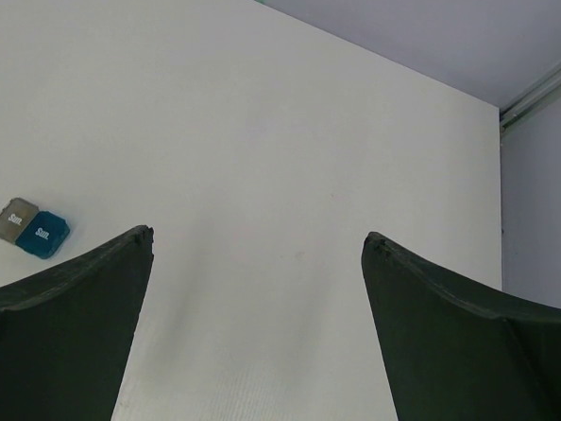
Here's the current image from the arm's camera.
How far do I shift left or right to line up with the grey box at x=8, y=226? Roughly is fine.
Around 23 centimetres left.

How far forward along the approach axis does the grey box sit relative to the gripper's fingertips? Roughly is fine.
Roughly 11 centimetres.

